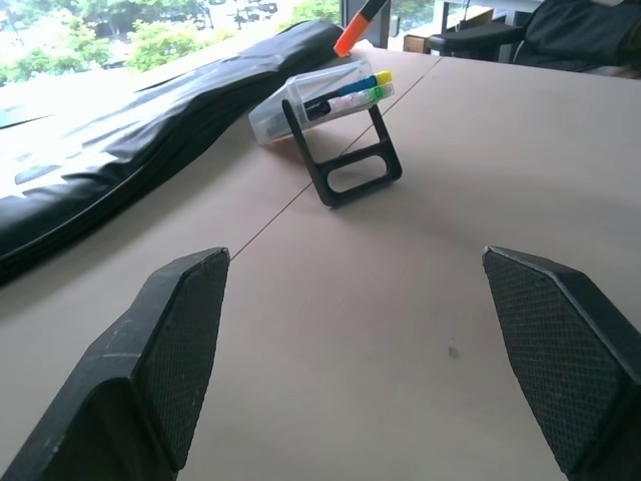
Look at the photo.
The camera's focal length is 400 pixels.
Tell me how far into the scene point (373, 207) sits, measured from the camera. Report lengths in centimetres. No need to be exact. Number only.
32
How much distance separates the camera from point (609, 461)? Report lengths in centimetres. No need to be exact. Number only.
6
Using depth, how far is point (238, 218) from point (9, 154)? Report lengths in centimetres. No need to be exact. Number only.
20
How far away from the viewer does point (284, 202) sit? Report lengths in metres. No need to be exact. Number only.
0.32
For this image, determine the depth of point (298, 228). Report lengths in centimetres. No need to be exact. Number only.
30
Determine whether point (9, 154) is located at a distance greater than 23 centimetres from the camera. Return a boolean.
True
